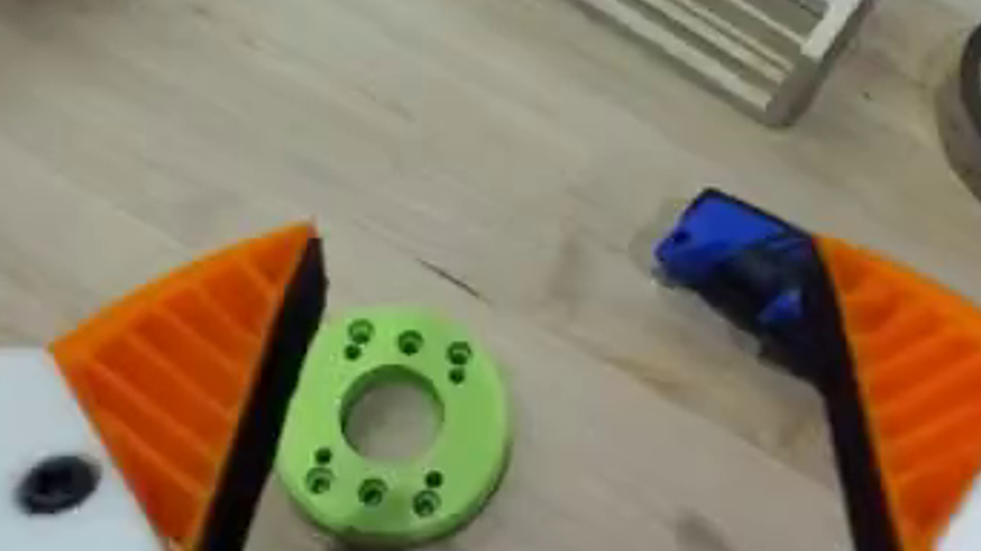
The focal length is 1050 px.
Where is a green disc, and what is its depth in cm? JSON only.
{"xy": [388, 503], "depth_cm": 36.5}
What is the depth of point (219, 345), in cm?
17.5
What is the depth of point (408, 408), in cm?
39.9
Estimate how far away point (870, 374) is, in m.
0.17
